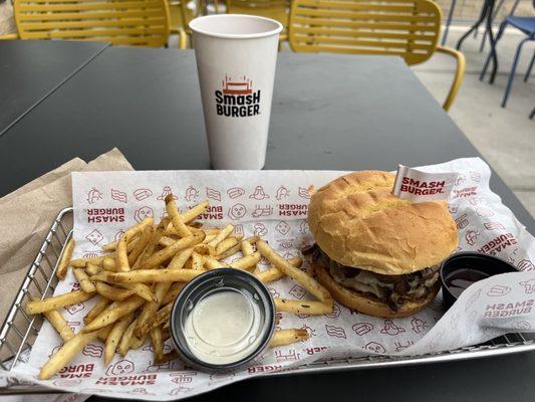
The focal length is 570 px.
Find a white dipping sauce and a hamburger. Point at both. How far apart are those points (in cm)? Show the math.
White dipping sauce: pixel (223, 328), depth ≈ 39.9 cm
Hamburger: pixel (377, 245), depth ≈ 41.9 cm
Gap across the image ≈ 12.6 cm
Depth gap = 41.9 − 39.9 = 2.0 cm
Total distance = √(gap across the image² + depth gap²) = √(12.6² + 2.0²) = 12.8 cm
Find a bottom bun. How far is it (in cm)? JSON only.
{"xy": [369, 302], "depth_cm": 43.2}
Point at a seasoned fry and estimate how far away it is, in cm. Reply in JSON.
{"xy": [154, 275], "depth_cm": 40.8}
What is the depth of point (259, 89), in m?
0.473
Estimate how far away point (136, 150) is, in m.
0.563
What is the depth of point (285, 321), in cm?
43.5
